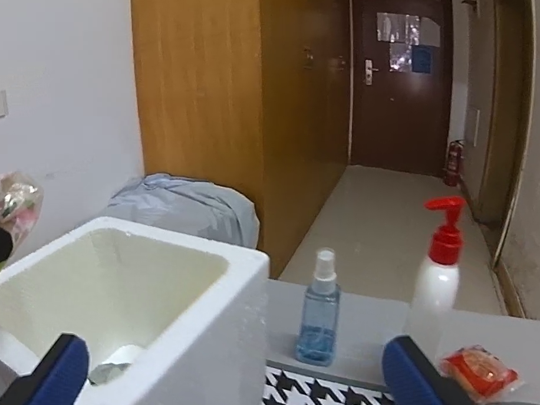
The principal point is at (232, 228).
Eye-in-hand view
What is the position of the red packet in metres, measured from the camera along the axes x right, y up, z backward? (0.252, -0.143, -0.289)
